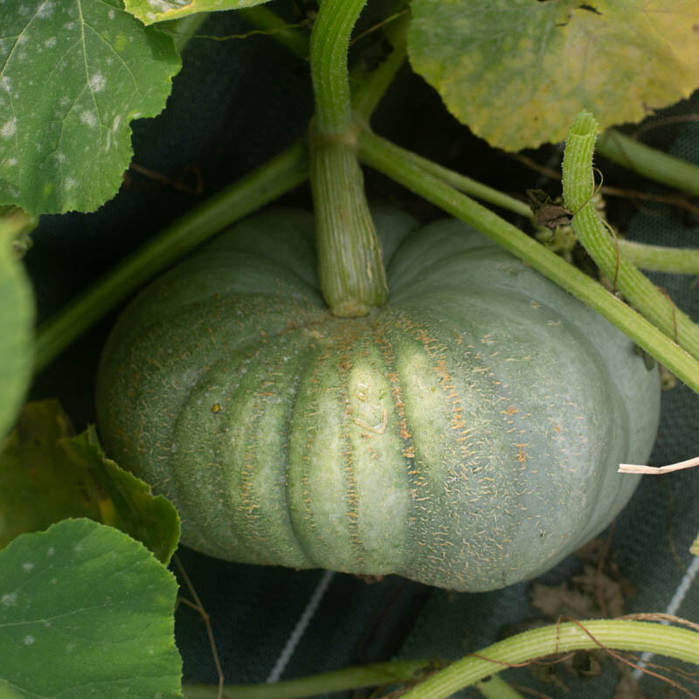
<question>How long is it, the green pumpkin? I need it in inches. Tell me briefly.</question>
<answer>It's 10.8 in long.</answer>
